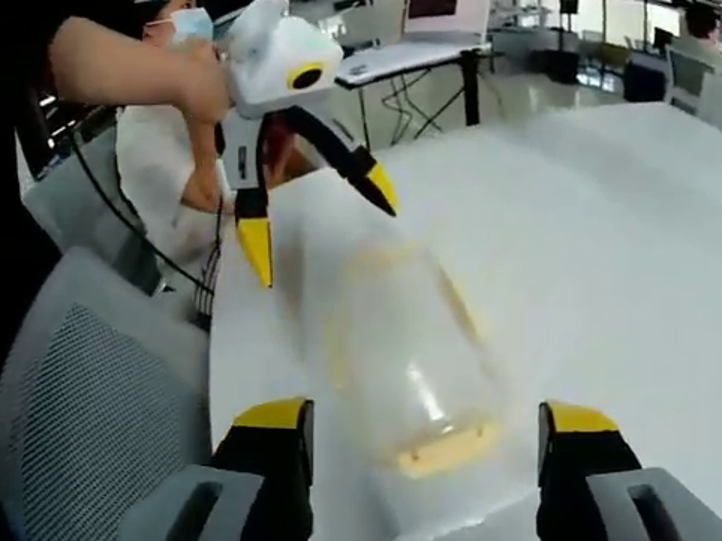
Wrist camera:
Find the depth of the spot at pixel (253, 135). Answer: About 8.5 inches
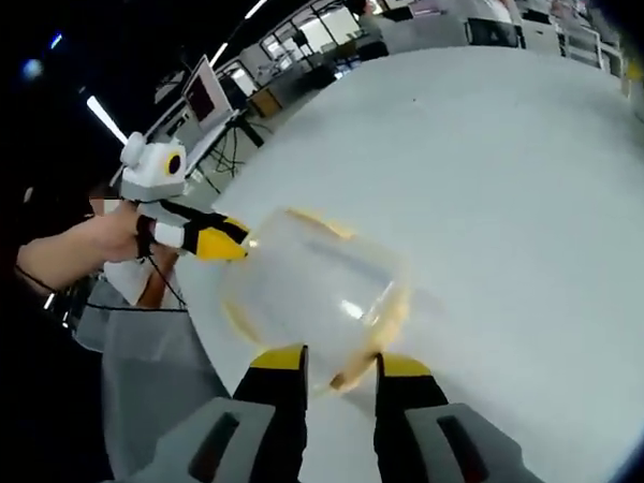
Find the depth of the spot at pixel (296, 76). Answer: About 151.2 inches
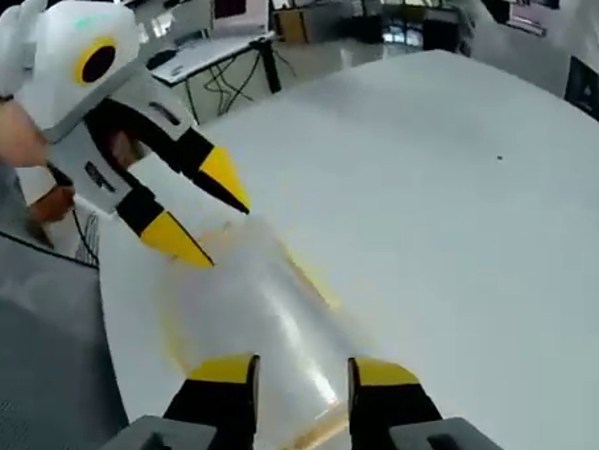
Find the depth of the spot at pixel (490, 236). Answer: About 10.4 inches
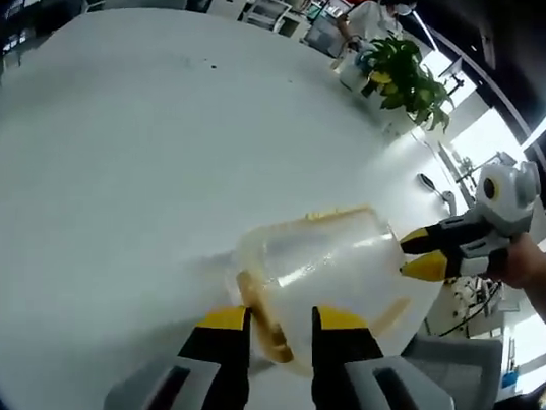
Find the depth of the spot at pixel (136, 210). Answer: About 6.9 inches
